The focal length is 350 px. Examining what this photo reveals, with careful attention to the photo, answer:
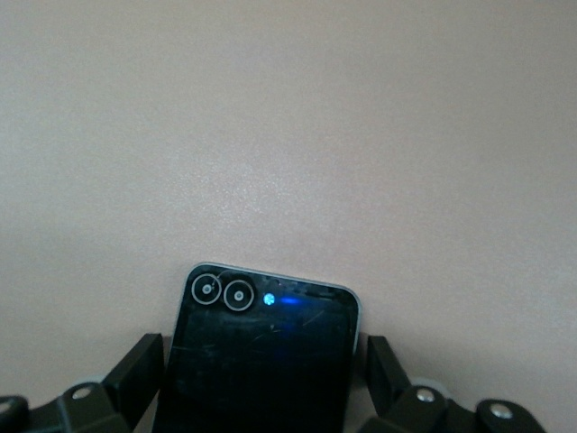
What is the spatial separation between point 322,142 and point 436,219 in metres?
0.064

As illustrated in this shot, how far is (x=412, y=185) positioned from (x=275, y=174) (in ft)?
0.210

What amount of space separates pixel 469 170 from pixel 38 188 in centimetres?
20.8

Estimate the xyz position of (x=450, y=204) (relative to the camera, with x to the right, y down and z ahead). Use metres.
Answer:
(0.073, -0.006, 0.159)

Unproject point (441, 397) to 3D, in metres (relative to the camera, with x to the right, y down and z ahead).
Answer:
(0.045, 0.054, 0.104)

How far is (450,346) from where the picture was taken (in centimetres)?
14.7

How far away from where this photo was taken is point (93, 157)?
172 millimetres

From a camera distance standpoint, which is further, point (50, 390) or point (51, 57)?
point (51, 57)

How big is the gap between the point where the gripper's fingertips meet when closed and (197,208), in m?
0.072

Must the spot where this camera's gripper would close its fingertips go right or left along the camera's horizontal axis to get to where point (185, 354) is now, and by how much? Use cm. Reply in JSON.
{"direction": "left", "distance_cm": 3.3}

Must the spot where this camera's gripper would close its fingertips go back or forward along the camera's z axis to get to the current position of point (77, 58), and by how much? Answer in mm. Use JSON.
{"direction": "forward", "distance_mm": 19}

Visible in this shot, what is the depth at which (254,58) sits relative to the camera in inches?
6.98

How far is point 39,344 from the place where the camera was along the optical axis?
156mm

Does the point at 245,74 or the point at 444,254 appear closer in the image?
the point at 444,254

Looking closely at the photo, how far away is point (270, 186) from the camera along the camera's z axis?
0.165 m

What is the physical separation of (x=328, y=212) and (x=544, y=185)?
0.326ft

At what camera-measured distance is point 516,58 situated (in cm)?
17.0

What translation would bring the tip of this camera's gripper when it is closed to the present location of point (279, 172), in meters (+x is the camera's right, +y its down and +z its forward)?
(0.006, -0.081, 0.002)

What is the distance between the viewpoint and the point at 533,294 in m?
0.150

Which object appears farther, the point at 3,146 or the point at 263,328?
the point at 3,146

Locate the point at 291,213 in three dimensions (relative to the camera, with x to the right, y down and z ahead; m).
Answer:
(0.000, -0.002, 0.162)

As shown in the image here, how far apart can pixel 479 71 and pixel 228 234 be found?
145 millimetres

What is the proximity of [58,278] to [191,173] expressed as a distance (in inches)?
3.10

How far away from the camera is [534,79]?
16.8 cm

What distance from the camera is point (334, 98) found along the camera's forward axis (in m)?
0.171
